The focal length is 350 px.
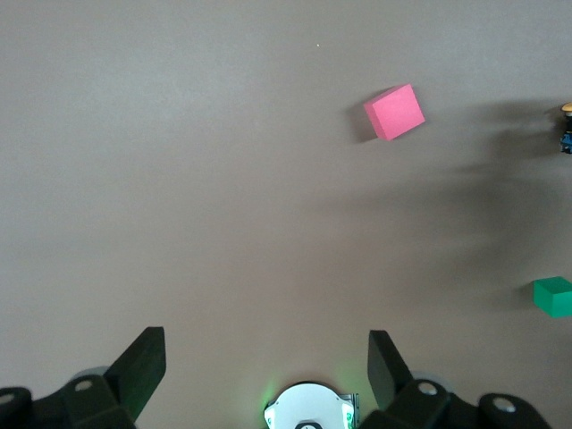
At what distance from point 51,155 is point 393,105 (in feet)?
1.830

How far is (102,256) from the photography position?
0.632 meters

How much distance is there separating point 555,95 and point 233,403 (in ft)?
2.700

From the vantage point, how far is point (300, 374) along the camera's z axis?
0.711 metres

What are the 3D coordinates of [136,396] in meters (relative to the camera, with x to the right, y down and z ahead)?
(-0.055, 0.065, 0.124)

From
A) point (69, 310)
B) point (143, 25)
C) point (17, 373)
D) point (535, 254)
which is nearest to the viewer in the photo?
point (143, 25)

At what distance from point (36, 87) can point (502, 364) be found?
990 mm

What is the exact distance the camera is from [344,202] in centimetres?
59.9

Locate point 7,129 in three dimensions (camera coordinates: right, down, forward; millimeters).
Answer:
(-461, -146, 564)

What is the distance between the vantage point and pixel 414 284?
647 millimetres

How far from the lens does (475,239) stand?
619 millimetres

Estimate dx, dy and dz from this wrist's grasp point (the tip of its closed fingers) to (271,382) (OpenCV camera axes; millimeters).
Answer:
(-26, 278, 552)

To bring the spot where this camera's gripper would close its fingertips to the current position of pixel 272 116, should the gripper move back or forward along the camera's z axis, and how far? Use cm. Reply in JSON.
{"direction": "forward", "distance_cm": 39.3}

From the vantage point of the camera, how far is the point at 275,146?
571 millimetres

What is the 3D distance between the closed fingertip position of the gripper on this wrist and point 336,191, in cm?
45.2

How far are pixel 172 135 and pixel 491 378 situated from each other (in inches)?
30.82

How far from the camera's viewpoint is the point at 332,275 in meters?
0.642

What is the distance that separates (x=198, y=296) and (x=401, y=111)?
477 millimetres

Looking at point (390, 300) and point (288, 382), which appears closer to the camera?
point (390, 300)

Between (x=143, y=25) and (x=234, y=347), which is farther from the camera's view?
(x=234, y=347)

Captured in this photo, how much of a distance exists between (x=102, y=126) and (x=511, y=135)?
0.671 m

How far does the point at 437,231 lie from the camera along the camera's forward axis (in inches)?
24.23

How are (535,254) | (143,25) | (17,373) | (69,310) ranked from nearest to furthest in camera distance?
(143,25), (535,254), (69,310), (17,373)

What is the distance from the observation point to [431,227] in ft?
2.010

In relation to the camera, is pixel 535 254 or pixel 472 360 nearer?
pixel 535 254

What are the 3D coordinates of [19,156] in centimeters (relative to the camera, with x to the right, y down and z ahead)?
(-45.4, -10.3, 57.8)

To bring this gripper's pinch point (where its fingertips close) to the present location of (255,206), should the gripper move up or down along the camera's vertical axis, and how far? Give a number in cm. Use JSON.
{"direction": "up", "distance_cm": 8.2}
